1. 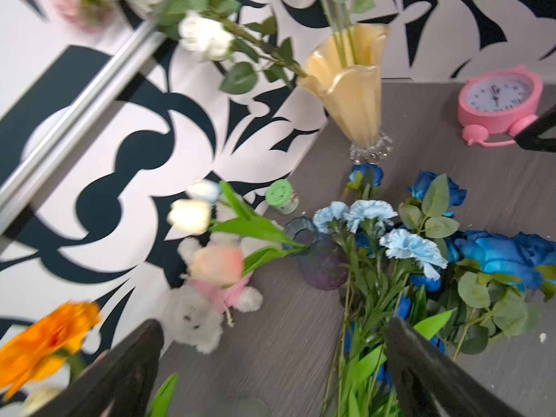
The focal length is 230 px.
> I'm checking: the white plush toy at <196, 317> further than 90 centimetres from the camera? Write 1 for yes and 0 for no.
0
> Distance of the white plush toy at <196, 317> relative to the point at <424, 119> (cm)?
60.8 centimetres
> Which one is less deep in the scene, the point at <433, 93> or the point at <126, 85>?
the point at <126, 85>
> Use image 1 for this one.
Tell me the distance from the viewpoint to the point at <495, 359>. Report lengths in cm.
30.0 centimetres
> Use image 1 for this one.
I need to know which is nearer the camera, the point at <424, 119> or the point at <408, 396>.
the point at <408, 396>
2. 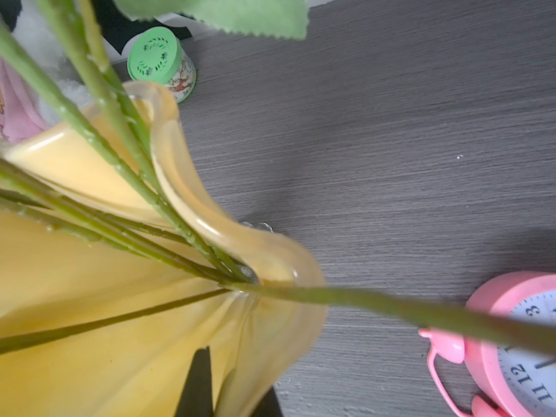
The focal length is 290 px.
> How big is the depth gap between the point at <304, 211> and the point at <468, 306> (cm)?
5.8 centimetres
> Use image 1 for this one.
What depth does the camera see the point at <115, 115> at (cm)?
37.9 centimetres
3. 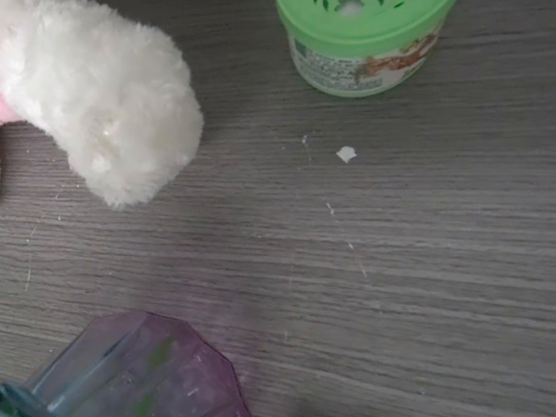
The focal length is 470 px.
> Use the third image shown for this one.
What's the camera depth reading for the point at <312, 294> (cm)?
23.4 centimetres
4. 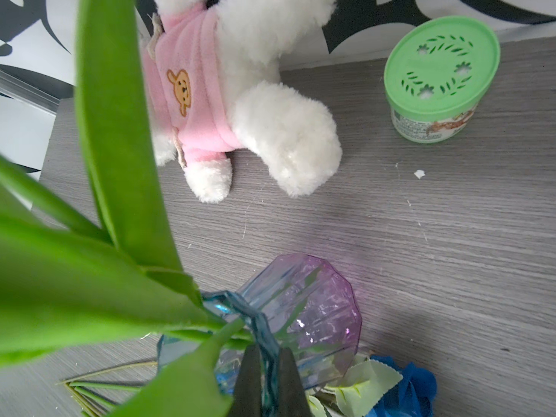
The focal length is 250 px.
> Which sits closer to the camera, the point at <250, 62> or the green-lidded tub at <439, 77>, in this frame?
the green-lidded tub at <439, 77>
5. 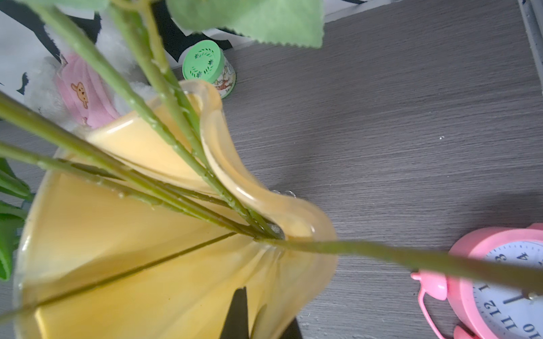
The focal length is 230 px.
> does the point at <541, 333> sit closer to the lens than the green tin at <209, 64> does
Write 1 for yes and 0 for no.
1
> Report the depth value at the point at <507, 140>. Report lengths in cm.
23.6 centimetres
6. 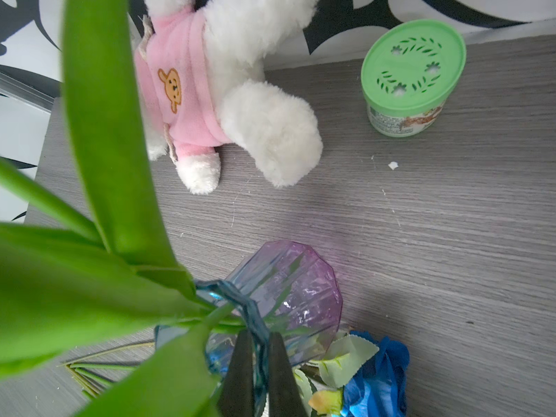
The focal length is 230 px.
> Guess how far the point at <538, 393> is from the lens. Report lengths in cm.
16.0 centimetres
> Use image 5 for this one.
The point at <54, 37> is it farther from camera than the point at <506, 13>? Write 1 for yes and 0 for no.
1
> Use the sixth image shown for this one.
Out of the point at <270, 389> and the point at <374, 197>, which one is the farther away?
the point at <374, 197>
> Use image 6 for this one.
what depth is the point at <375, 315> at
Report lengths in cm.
20.8 centimetres
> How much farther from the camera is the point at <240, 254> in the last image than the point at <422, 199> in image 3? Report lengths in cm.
3.7 centimetres
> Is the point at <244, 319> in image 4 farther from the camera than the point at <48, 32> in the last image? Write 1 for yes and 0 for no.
0
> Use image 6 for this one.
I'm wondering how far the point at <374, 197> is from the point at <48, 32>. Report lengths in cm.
51.7 centimetres
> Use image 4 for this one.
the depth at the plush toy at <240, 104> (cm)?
22.7 centimetres
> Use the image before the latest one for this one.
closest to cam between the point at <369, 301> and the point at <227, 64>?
the point at <369, 301>
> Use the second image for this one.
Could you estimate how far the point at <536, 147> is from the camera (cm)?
27.0 centimetres
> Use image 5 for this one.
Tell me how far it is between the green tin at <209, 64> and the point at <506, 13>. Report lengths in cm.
37.5 centimetres
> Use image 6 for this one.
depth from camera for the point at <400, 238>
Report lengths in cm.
21.0 centimetres
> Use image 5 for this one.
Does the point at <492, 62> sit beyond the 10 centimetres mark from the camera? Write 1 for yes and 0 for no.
1
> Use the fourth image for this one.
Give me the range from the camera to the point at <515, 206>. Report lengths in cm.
18.1 centimetres
